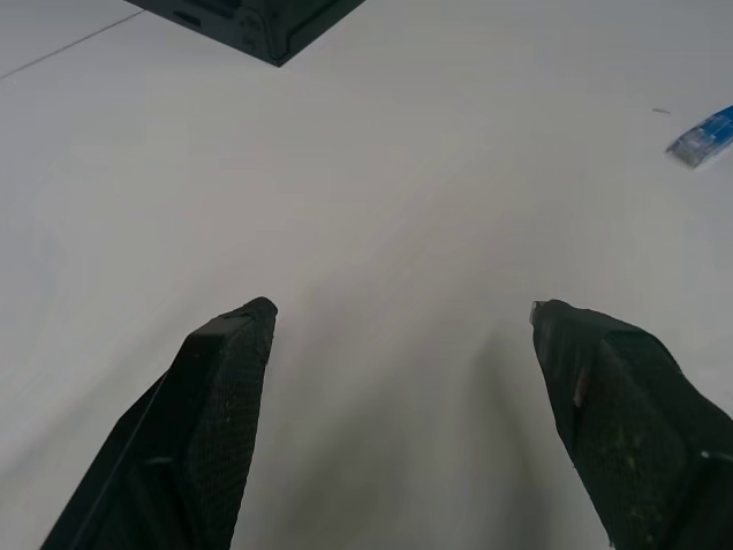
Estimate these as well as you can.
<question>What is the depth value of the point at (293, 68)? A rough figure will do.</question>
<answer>roughly 8 inches</answer>
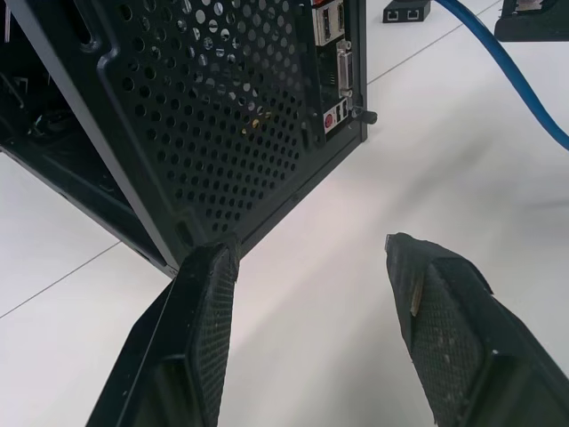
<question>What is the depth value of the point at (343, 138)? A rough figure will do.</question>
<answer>roughly 10 inches</answer>
